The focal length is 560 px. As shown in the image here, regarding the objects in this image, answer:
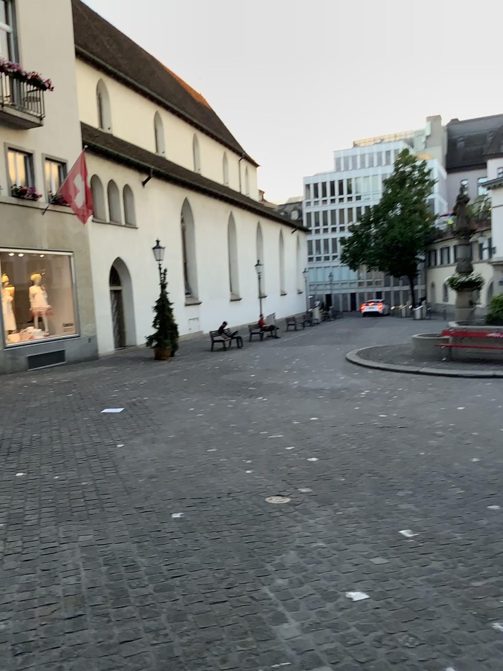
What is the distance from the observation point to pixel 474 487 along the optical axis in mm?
4449

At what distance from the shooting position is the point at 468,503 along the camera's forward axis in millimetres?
4098

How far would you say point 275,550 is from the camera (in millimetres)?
3275

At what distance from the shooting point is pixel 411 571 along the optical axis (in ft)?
9.81

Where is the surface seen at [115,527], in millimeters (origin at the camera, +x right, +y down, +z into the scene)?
(-905, 1330, 3725)

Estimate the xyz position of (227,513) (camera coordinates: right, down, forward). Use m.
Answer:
(-0.16, 1.30, 3.91)

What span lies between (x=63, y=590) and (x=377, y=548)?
5.82ft

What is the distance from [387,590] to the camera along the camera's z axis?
2.79m

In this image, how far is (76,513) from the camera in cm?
401

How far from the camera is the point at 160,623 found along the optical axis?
2523mm

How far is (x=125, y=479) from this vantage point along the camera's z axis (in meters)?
4.77

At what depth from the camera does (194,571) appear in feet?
9.93

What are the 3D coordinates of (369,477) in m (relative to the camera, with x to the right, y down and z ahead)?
(1.02, 1.27, 4.76)

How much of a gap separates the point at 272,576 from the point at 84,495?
2052 millimetres
